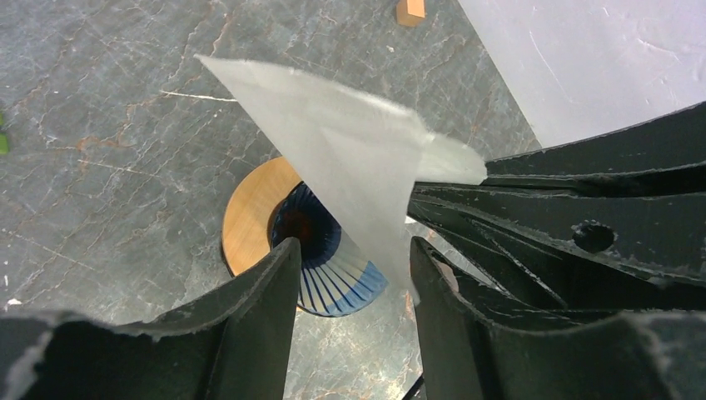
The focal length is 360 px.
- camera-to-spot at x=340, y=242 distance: 29 centimetres.
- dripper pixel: x=333, y=276
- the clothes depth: Not in this picture.
